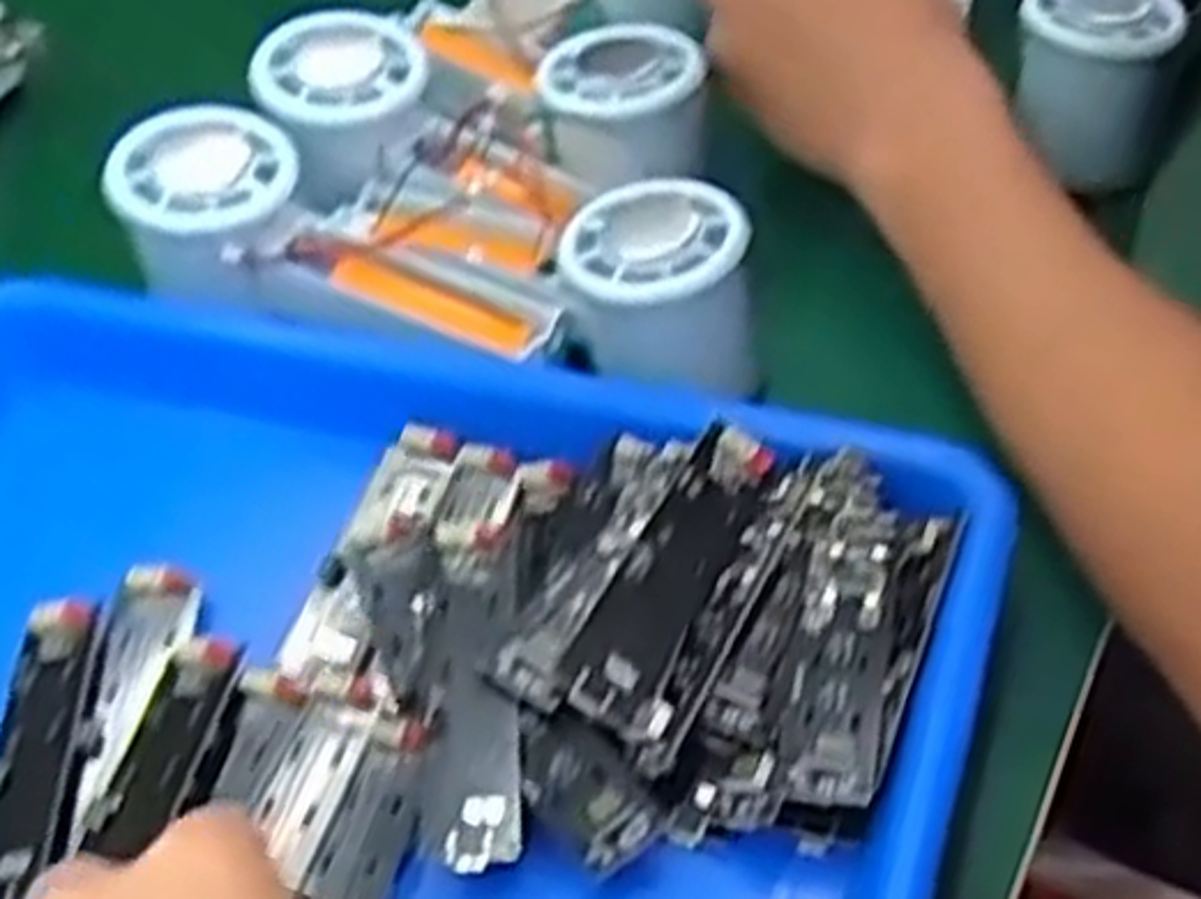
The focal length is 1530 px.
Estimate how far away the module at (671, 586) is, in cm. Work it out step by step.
Opposite edges: (727, 427), (609, 737)
Real size ≈ 8.6 cm
Size in the image = √((727 − 609)² + (737 − 427)²) = 332 px
Depth = focal length × real size / size in the image = 1530 × 8.6 / 332 = 39.6 cm
